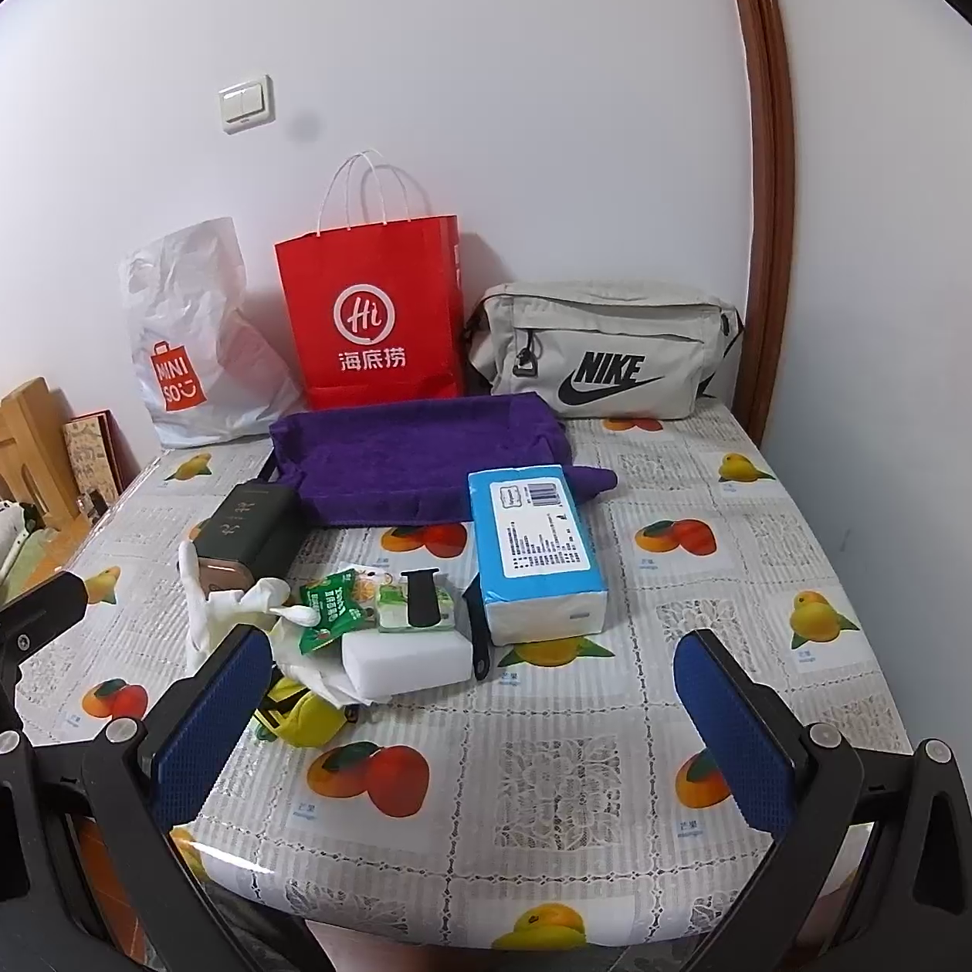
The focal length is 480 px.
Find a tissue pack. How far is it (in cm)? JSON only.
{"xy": [533, 548], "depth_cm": 35.8}
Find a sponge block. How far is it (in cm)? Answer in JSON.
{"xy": [406, 660], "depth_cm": 29.2}
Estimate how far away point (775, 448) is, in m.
0.70
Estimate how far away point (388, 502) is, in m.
0.46
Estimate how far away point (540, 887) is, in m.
0.20
